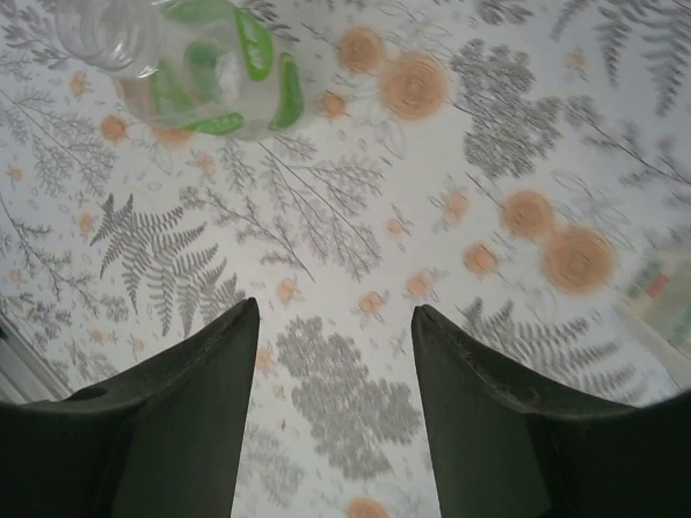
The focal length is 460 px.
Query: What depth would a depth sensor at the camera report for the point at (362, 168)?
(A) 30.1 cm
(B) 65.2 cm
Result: A
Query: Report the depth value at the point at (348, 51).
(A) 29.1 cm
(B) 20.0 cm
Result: A
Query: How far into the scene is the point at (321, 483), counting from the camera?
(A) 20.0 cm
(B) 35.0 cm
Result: B
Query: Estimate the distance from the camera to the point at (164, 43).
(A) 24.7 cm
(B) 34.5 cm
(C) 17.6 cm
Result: C
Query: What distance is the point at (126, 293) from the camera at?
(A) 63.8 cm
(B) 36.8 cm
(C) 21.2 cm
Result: B
